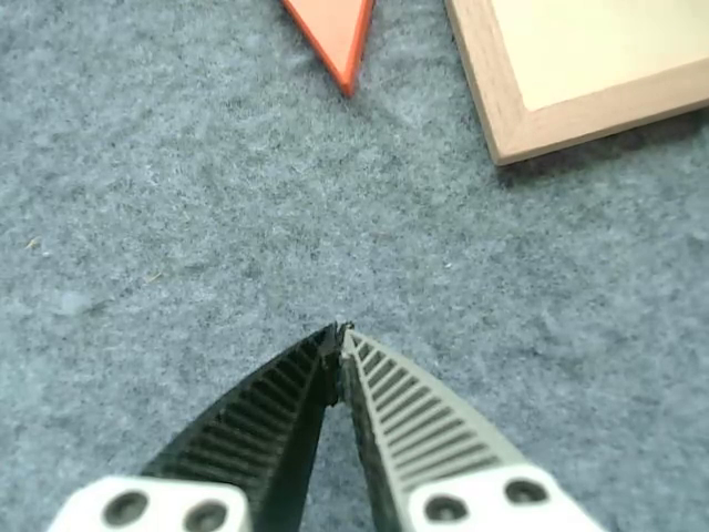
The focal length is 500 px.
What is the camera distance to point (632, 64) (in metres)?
0.126

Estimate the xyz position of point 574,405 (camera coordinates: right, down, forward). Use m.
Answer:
(0.053, 0.033, 0.121)

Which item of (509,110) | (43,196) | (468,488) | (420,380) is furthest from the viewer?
(43,196)

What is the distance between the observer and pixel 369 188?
0.442 feet

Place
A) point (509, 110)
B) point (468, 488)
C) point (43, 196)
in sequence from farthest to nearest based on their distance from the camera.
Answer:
point (43, 196) → point (509, 110) → point (468, 488)

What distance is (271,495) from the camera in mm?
81

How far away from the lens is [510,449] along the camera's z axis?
84mm

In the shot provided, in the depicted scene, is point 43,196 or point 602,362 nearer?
point 602,362

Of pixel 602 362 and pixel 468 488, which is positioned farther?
pixel 602 362

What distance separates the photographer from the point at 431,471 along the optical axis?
3.15 inches

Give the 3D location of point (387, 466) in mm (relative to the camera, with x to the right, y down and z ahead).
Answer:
(6, 32, 82)

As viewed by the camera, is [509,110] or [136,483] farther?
[509,110]

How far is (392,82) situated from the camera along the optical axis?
0.137 meters

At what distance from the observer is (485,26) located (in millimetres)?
127

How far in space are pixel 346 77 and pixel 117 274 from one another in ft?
0.274

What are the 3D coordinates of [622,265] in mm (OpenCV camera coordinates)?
(66, 0, 123)

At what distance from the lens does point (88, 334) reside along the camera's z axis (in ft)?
0.466

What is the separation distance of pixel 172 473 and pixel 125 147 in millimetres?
100

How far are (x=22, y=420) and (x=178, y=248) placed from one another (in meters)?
0.067

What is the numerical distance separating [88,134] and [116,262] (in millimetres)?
39

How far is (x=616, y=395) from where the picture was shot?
0.392 feet

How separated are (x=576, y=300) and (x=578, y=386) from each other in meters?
0.021

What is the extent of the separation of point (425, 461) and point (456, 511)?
11 millimetres
